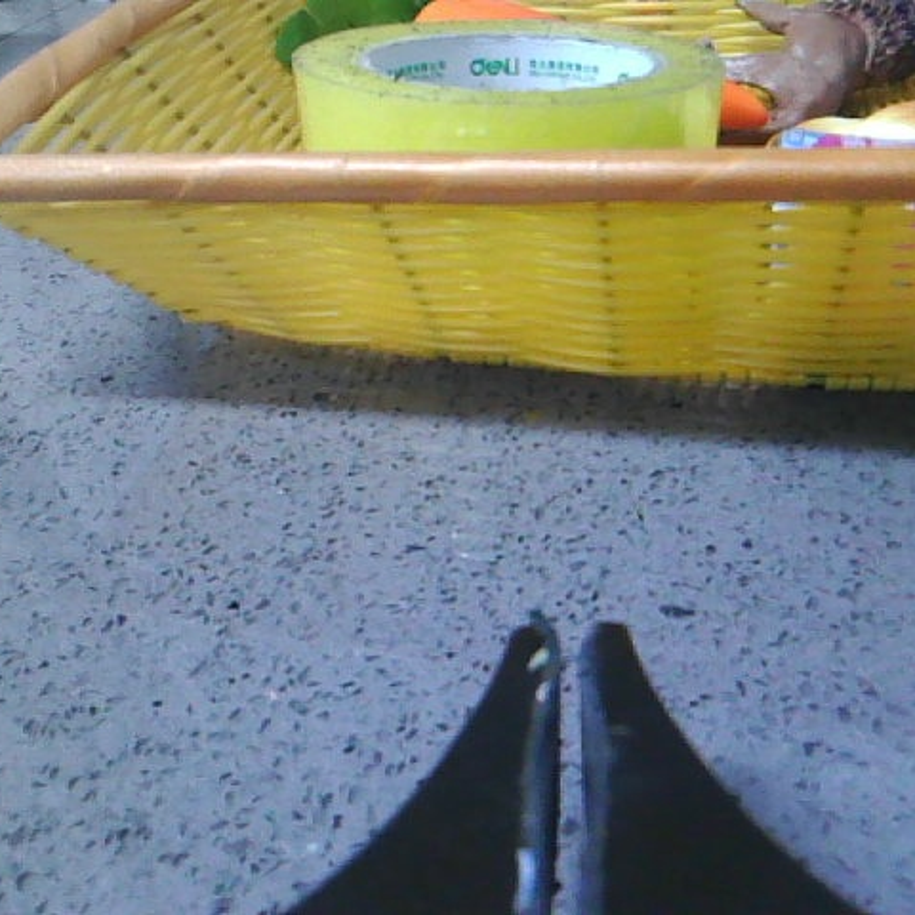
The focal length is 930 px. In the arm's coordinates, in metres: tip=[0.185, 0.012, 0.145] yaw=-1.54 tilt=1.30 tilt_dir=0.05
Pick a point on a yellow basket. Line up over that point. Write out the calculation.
Yellow basket: at (570, 265)
Spot straight below the gripper: (585, 856)
Gap right in the picture ≈ 0.004 m
Gap up in the picture ≈ 0.096 m
Picture right, in the arm's axes = (cos(yaw), sin(yaw)) = (cos(-1.54), sin(-1.54)) = (0.031, -1.000)
Picture up, in the arm's axes = (-sin(yaw), cos(yaw)) = (1.000, 0.031)
Move = gap right · picture right + gap up · picture up = 0.004 · (0.031, -1.000) + 0.096 · (1.000, 0.031) = (0.096, -0.001) m
New position = tip + move = (0.185, 0.012) + (0.096, -0.001) = (0.281, 0.011) m
Length of the move = √(0.096² + (-0.001)²) = 0.096 m
Lined up already (within 0.02 m)? 0.096 ≥ 0.02, so no
